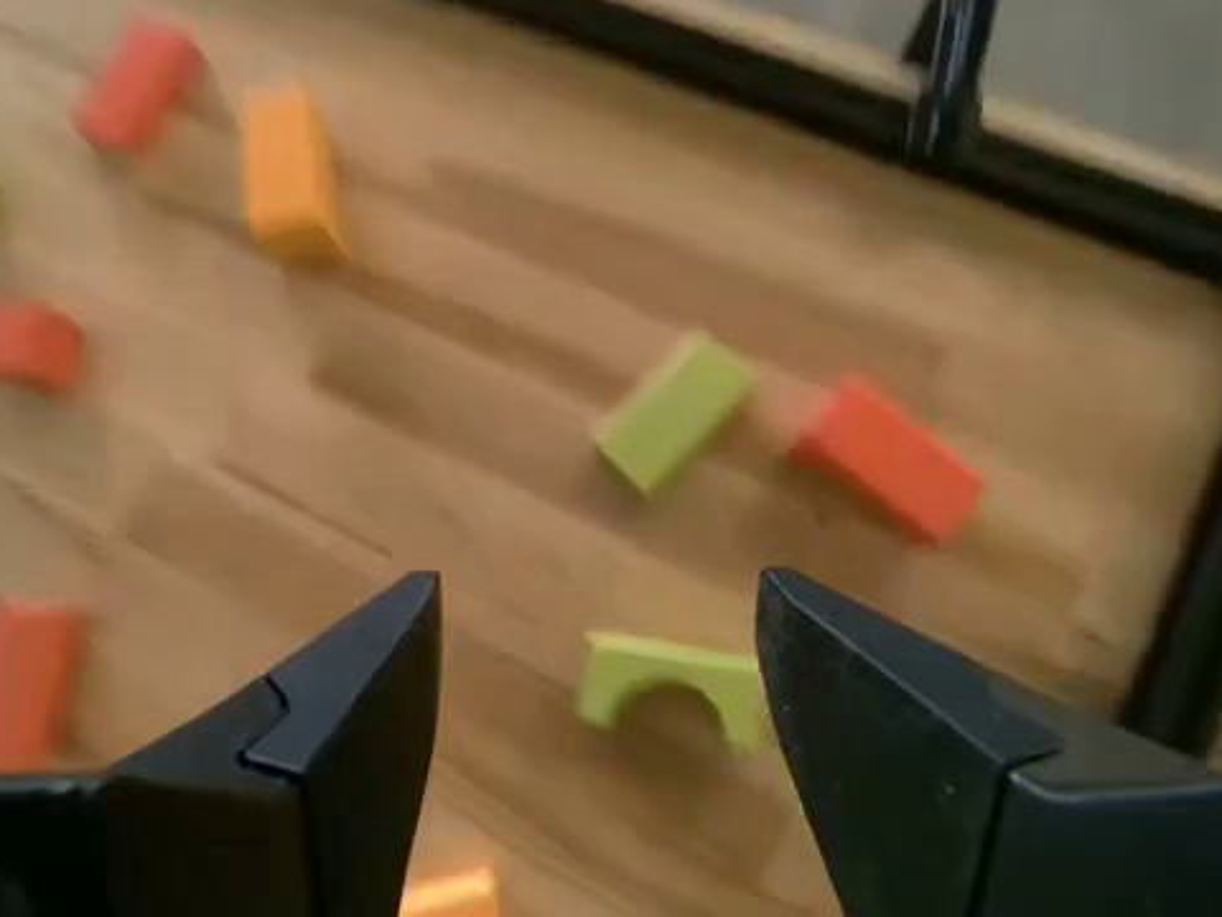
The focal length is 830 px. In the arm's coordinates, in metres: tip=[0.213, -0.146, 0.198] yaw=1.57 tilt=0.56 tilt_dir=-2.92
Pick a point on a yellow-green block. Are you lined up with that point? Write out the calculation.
Yellow-green block: pixel (693, 393)
Going straight down, the gripper lands at: (634, 612)
Gap right in the image ≈ 0.025 m
Gap up in the image ≈ 0.082 m
Image right, in the arm's axes = (cos(yaw), sin(yaw)) = (cos(1.57), sin(1.57)) = (0.001, 1.000)
Image up, in the arm's axes = (-sin(yaw), cos(yaw)) = (-1.000, 0.001)
Move = gap right × image right + gap up × image up = 0.025 × (0.001, 1.000) + 0.082 × (-1.000, 0.001) = (-0.082, 0.025) m
New position = tip + move = (0.213, -0.146) + (-0.082, 0.025) = (0.131, -0.121) m
Distance to move = √((-0.082)² + 0.025²) = 0.086 m
Lined up (within 0.02 m)? 0.086 ≥ 0.02, so no
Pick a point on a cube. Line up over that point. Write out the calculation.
Cube: pixel (24, 342)
Going straight down, the gripper lands at: (634, 612)
Gap right in the image ≈ -0.244 m
Gap up in the image ≈ 0.108 m
Image right, in the arm's axes = (cos(yaw), sin(yaw)) = (cos(1.57), sin(1.57)) = (0.001, 1.000)
Image up, in the arm's axes = (-sin(yaw), cos(yaw)) = (-1.000, 0.001)
Move = gap right × image right + gap up × image up = -0.244 × (0.001, 1.000) + 0.108 × (-1.000, 0.001) = (-0.108, -0.244) m
New position = tip + move = (0.213, -0.146) + (-0.108, -0.244) = (0.105, -0.390) m
Distance to move = √((-0.108)² + (-0.244)²) = 0.267 m
Lined up to begin with (within 0.02 m)? 0.267 ≥ 0.02, so no
